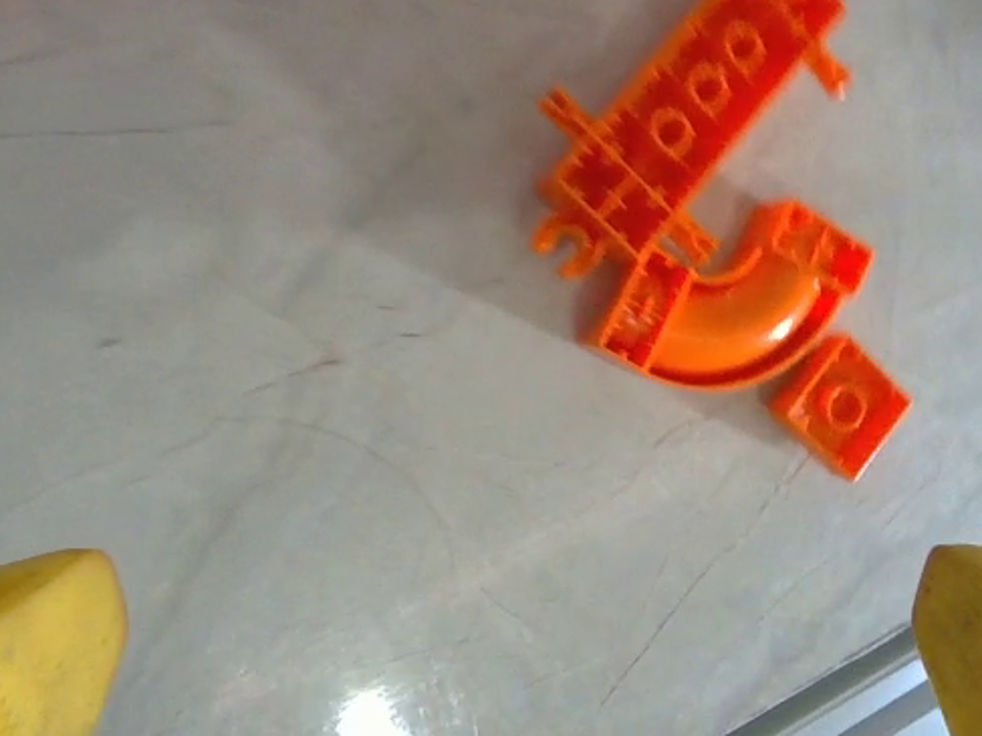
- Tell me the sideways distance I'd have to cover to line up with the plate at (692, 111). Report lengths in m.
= right by 0.049
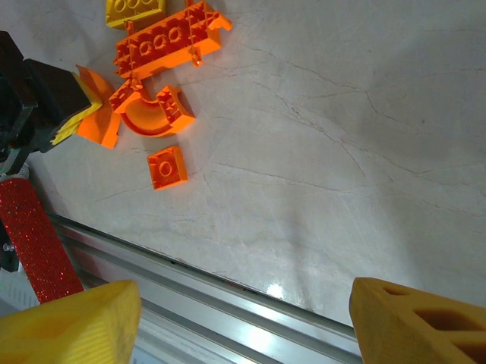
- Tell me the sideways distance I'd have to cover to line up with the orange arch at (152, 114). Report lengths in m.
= left by 0.080
